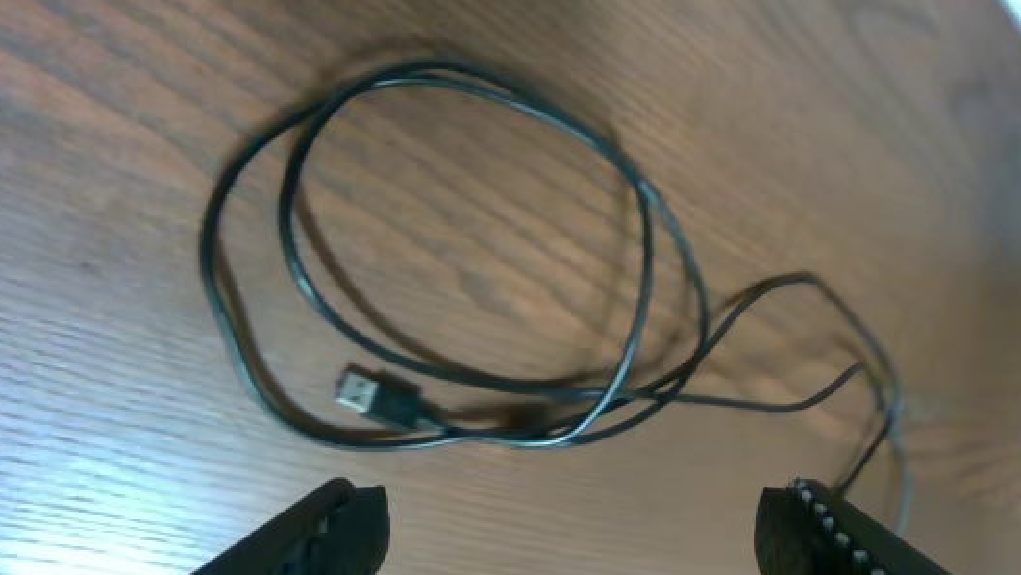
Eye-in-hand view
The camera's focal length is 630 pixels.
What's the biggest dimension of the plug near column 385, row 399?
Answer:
The estimated length of the plug near column 385, row 399 is 3.8 cm.
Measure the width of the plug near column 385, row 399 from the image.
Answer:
From the image, the width of the plug near column 385, row 399 is estimated at 1.9 cm.
